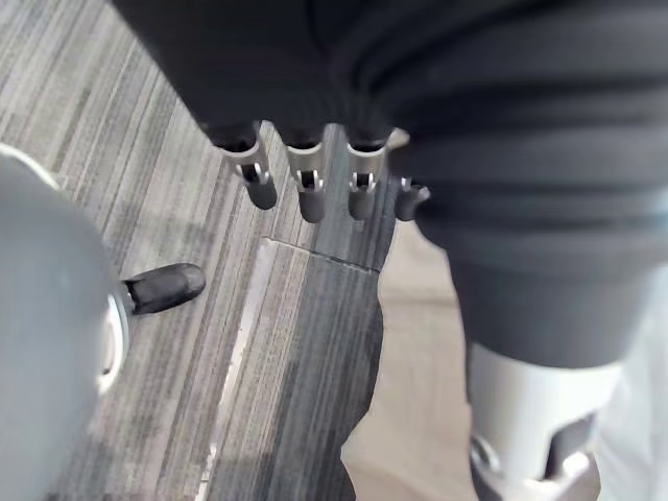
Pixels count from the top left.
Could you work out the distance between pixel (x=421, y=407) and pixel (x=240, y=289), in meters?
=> Best guess: 0.367 meters.
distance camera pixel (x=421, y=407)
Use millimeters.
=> I'd estimate 353 millimeters.
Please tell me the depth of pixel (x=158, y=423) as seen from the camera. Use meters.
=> That's 0.501 meters.
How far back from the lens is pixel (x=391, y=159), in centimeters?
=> It's roughly 5.9 centimeters from the lens.
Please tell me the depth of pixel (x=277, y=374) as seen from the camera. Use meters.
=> Close to 0.580 meters.
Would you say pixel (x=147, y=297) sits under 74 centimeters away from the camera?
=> yes
